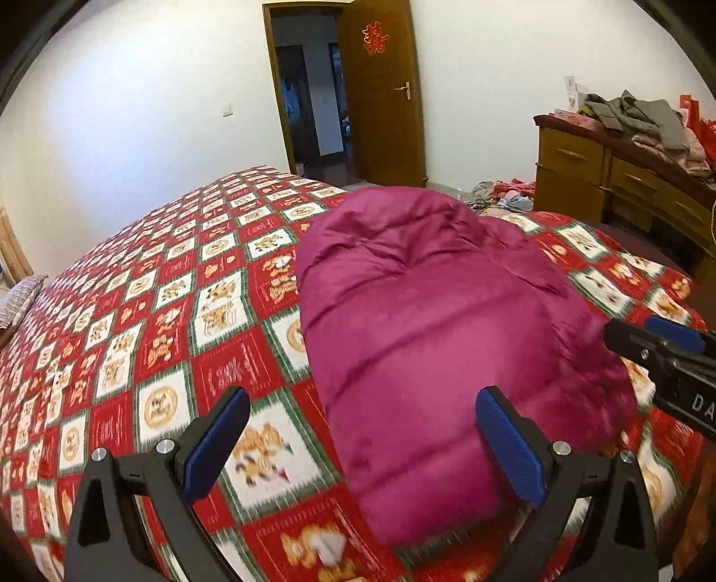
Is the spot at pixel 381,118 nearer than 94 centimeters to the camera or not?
No
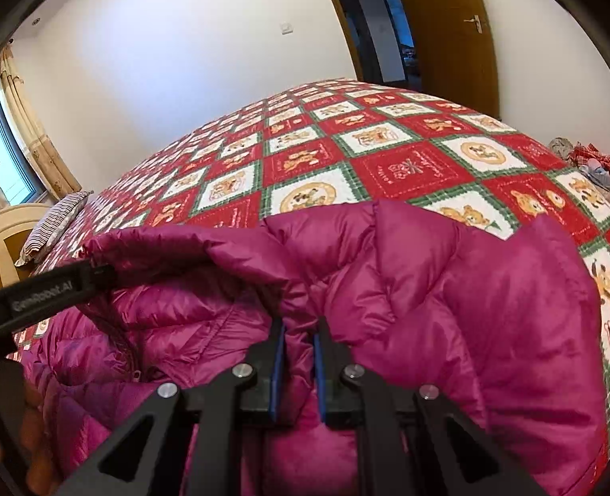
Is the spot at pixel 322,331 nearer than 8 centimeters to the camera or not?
No
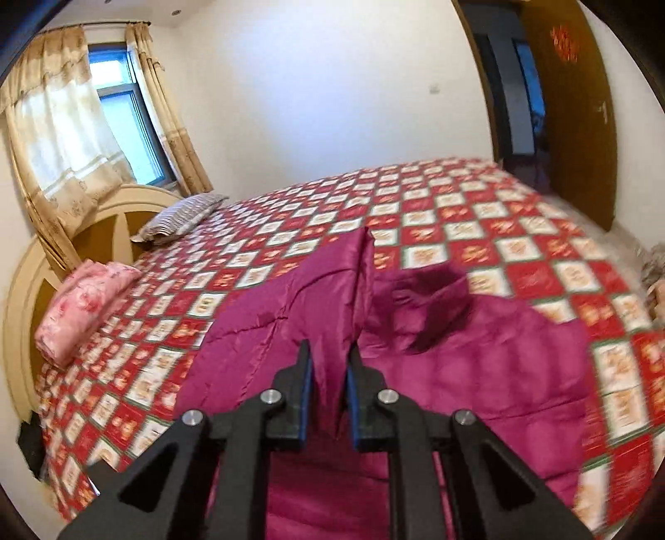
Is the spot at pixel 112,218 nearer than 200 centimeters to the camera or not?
Yes
